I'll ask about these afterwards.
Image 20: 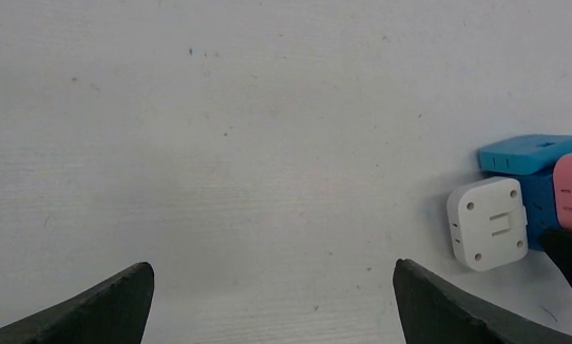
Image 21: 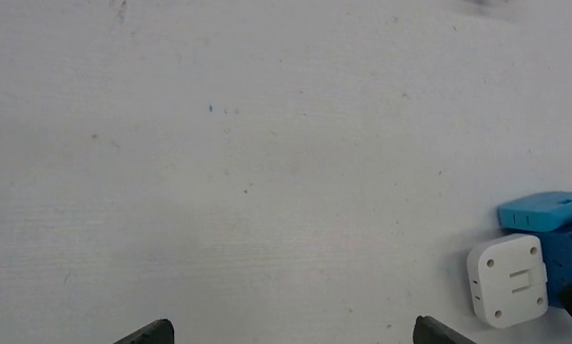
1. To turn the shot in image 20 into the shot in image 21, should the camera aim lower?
No.
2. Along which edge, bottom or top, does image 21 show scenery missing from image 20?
Top.
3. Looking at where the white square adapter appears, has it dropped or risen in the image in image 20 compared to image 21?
Risen.
